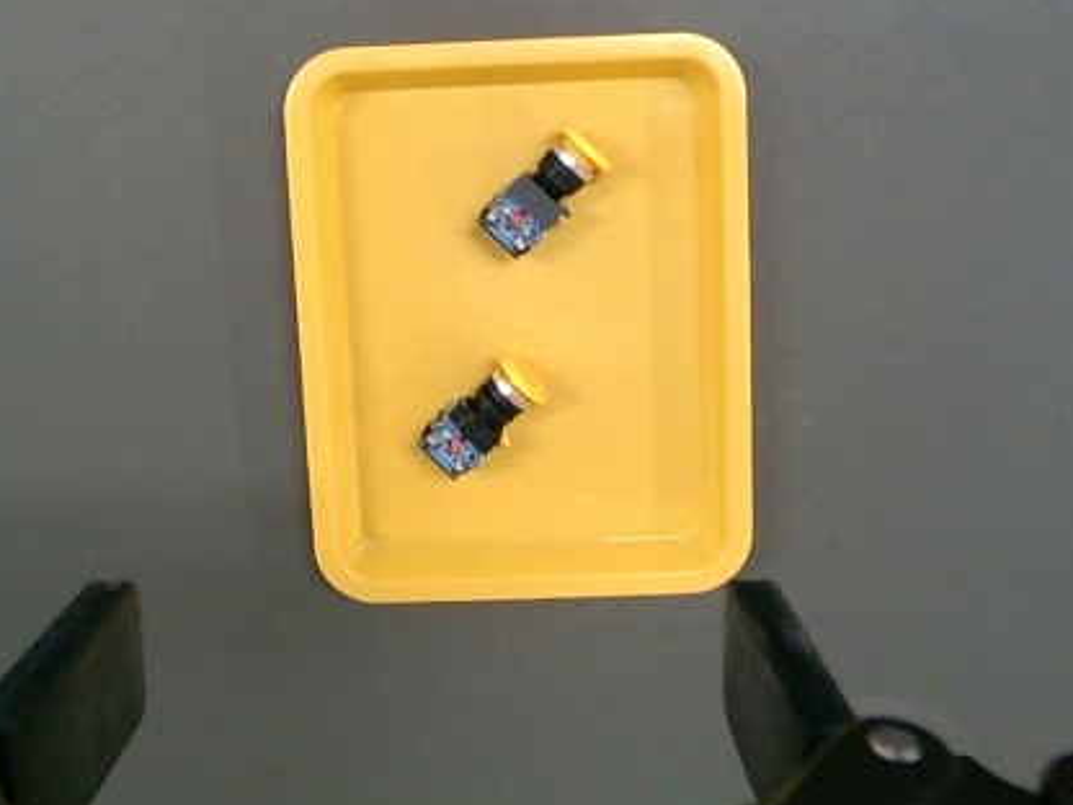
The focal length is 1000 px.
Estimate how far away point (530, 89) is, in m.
0.597
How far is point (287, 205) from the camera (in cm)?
61.4
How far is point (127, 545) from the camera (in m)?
0.641
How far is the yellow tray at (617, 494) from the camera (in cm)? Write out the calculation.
True span ~ 33.2 cm
Edges: (513, 43), (534, 597)
Apparent span = sqrt((534 - 513)**2 + (597 - 43)**2) = 554 px
Distance = focal length * true span / apparent span = 1000 * 33.2 / 554 = 59.9 cm
